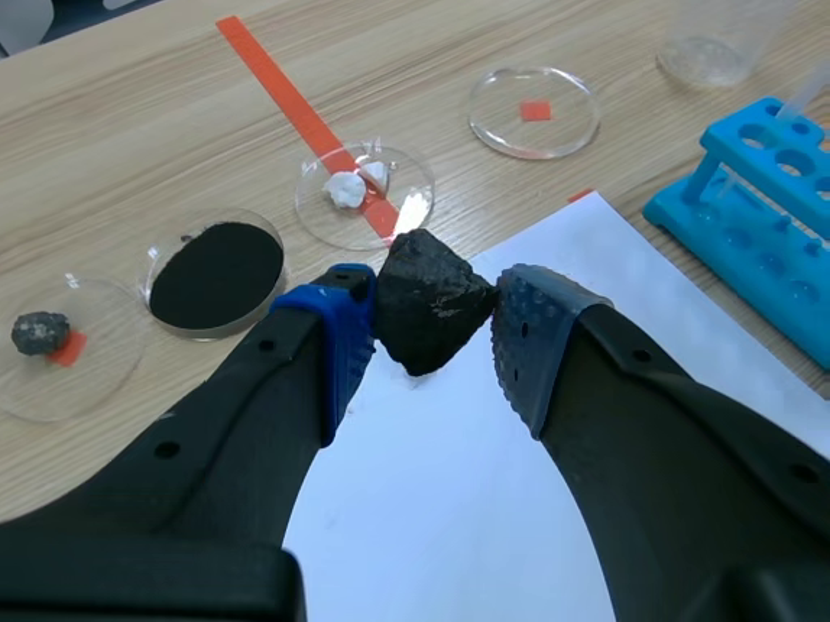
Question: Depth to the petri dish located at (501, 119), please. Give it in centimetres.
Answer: 40.6 cm

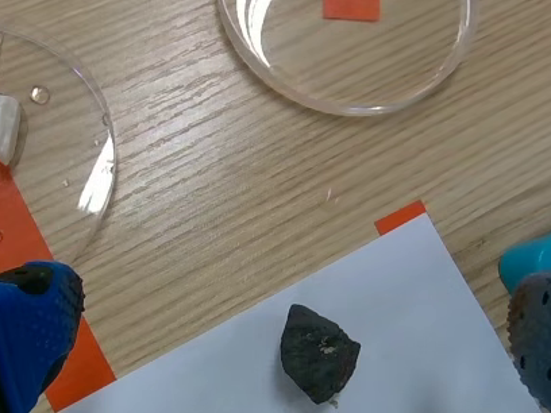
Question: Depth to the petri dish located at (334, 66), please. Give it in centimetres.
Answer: 18.6 cm

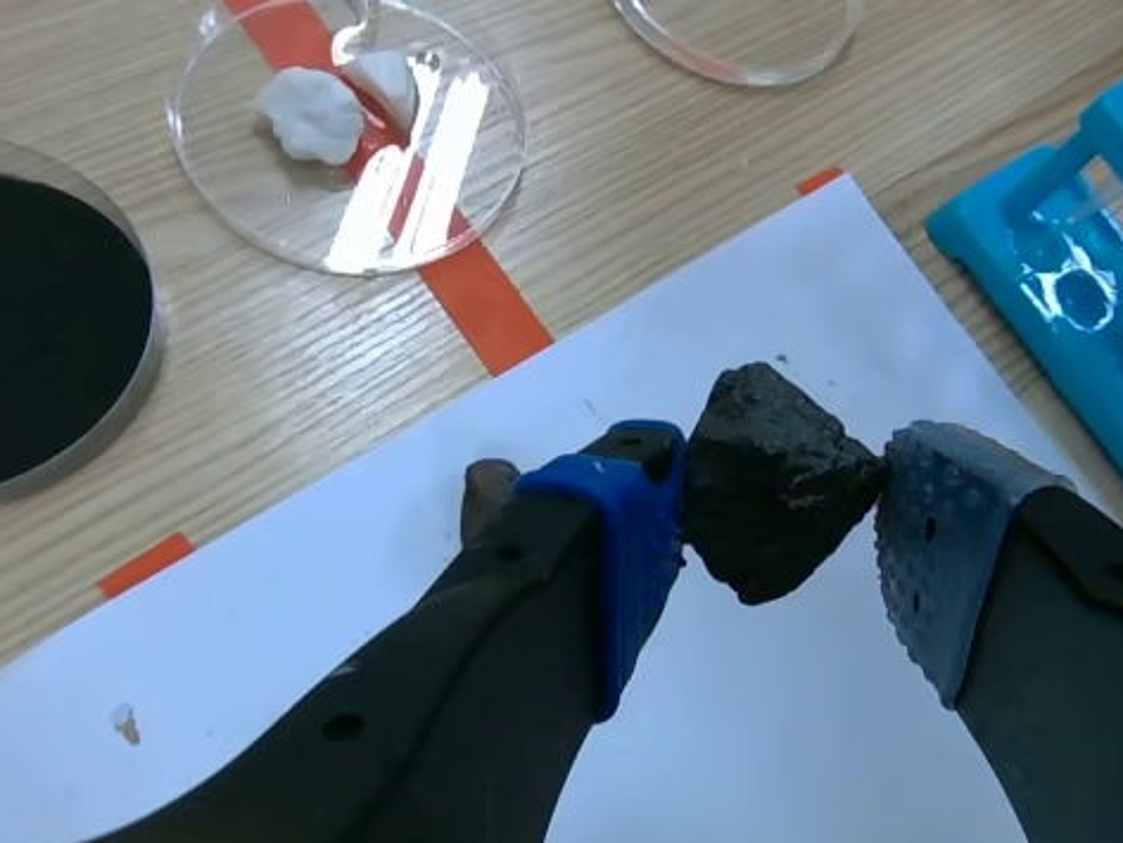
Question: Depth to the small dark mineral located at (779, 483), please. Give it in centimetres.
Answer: 12.9 cm

